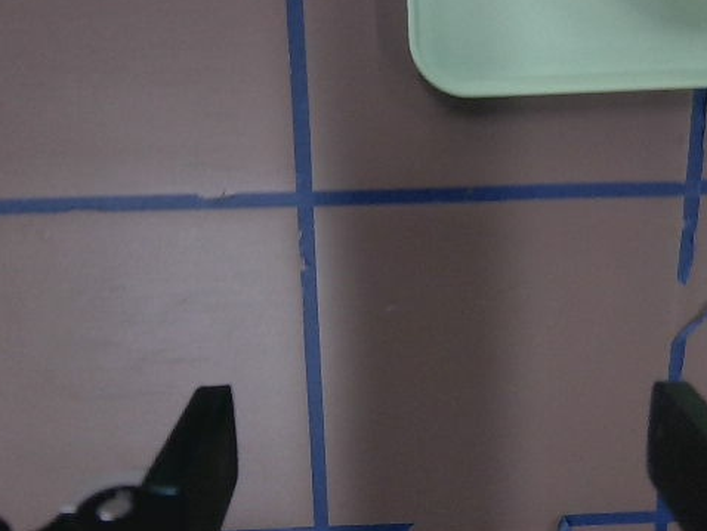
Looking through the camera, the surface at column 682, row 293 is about 44 centimetres away.
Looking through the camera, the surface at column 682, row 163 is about 41 centimetres away.
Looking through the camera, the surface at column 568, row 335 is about 45 centimetres away.
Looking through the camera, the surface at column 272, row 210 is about 42 centimetres away.
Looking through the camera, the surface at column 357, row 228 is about 43 centimetres away.
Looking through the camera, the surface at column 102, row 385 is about 46 centimetres away.
